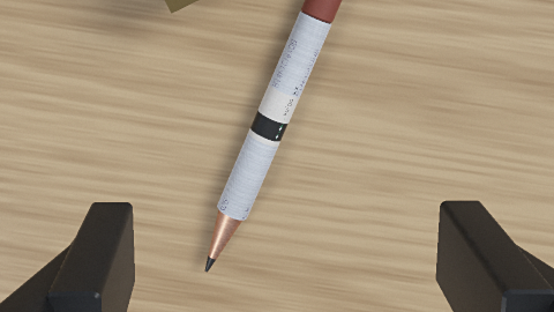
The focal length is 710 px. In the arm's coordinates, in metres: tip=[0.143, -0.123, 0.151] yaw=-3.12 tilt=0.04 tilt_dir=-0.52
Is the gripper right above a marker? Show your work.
Marker: at (274, 113)
Spot straight below the gripper: (272, 70)
Error right in the picture ≈ 0.000 m
Error up in the picture ≈ -0.016 m
Picture right, in the arm's axes = (cos(yaw), sin(yaw)) = (cos(-3.12), sin(-3.12)) = (-1.000, -0.022)
Picture up, in the arm's axes = (-sin(yaw), cos(yaw)) = (0.022, -1.000)
Move = error right · picture right + error up · picture up = 0.000 · (-1.000, -0.022) + (-0.016) · (0.022, -1.000) = (0.000, 0.016) m
Target = tip + move = (0.143, -0.123) + (0.000, 0.016) = (0.143, -0.107) m
Distance to move = √(0.000² + 0.016²) = 0.016 m
Lined up (within 0.02 m)? 0.016 < 0.02, so yes
